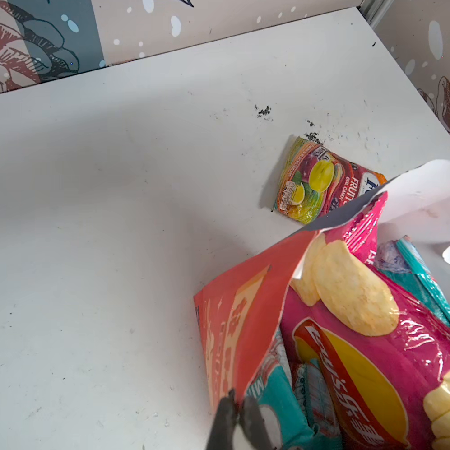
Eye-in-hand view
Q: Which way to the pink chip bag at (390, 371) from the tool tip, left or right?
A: Right.
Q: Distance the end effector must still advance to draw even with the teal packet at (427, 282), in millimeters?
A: 105 mm.
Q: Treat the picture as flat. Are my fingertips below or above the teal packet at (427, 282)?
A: Below.
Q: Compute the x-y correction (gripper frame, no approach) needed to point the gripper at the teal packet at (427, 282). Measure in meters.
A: Right by 0.129 m, down by 0.028 m.
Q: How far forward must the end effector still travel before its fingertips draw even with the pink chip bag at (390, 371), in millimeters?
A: 64 mm.
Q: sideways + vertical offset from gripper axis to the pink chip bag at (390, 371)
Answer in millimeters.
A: Right by 92 mm, down by 58 mm.
